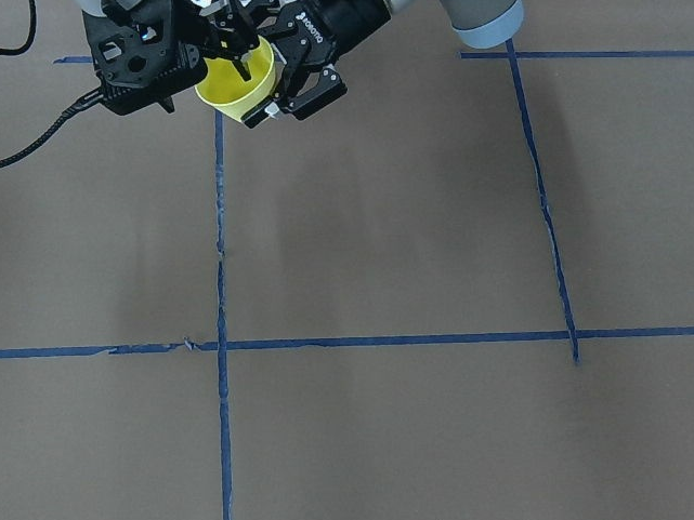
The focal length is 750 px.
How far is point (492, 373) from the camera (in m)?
0.838
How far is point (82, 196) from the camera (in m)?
0.904
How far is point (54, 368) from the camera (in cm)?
81.4
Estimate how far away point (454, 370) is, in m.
0.836
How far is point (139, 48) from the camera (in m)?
0.574
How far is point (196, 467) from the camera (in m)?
0.779
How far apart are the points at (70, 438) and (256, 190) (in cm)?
35.8
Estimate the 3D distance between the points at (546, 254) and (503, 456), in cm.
25.1
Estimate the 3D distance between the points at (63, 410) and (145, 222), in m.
0.236
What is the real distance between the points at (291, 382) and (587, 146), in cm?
49.9
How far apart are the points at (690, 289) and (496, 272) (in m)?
0.231
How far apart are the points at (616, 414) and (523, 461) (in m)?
0.120
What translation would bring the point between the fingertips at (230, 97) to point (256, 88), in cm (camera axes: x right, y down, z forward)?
2.8, -0.3, -3.2
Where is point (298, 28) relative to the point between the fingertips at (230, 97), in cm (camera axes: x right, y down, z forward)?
7.0, -6.3, -2.8
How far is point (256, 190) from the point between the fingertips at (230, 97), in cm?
16.9
